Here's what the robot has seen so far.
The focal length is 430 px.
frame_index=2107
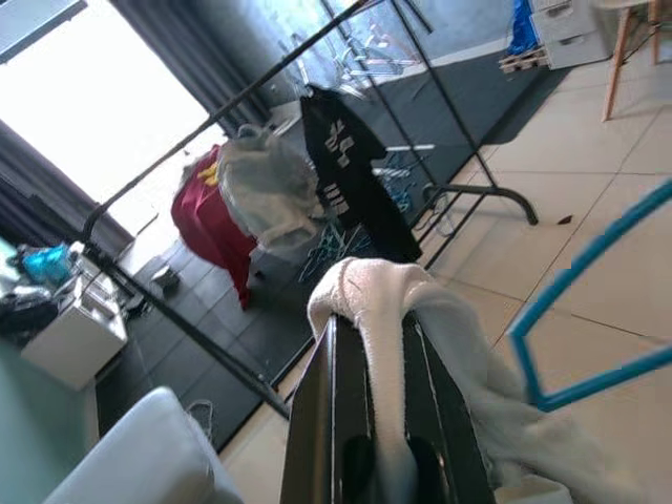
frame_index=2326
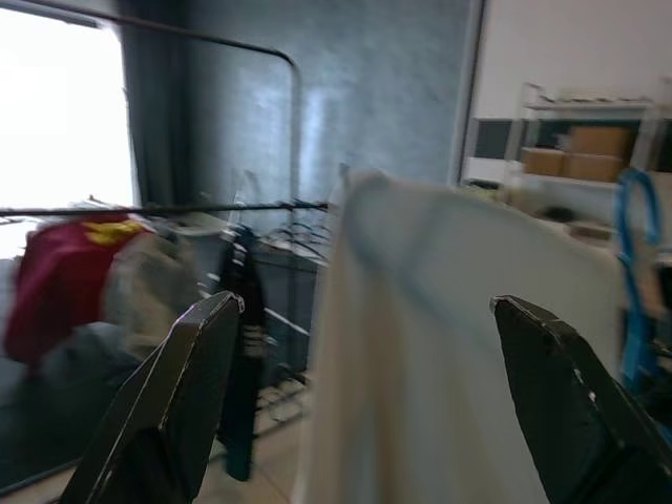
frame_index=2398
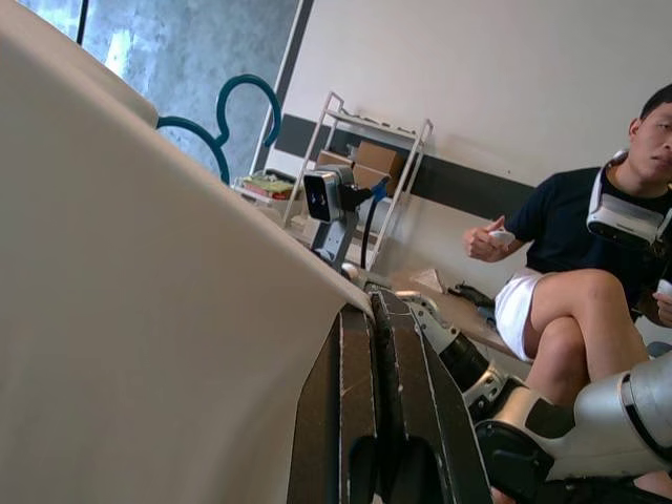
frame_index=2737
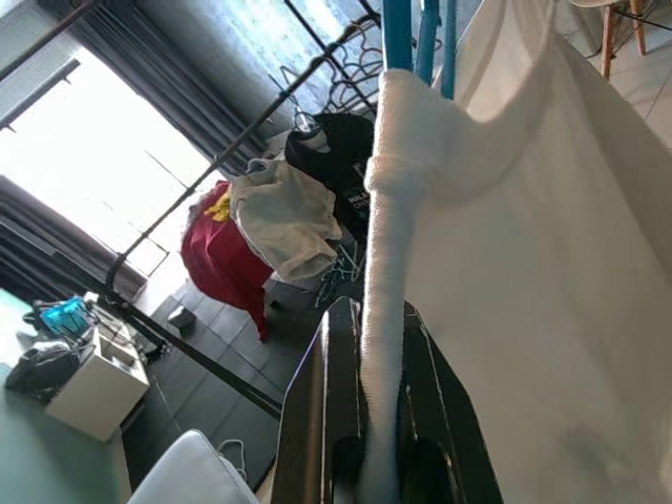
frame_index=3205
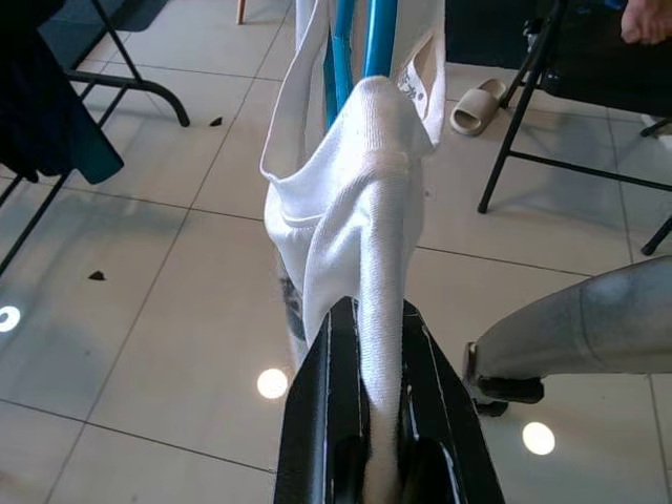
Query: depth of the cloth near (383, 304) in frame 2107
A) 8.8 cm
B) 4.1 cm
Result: A
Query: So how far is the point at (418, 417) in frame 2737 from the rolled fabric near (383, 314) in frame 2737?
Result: 1.8 cm
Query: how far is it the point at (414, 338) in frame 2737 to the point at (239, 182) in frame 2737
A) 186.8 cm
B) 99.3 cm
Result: B
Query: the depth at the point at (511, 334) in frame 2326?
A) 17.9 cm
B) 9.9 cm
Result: B
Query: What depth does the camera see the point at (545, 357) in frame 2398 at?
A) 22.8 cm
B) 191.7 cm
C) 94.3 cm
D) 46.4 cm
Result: C
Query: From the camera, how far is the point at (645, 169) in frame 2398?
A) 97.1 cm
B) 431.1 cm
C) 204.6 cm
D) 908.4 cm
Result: A
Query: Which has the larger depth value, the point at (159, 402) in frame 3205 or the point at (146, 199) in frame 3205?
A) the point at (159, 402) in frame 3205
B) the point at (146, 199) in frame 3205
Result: B
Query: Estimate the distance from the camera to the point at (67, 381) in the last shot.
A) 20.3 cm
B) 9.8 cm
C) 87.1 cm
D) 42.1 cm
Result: C
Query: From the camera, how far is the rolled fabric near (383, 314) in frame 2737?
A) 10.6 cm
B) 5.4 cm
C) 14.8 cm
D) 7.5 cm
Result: D
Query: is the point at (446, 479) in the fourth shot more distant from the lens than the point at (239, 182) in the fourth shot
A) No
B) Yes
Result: A
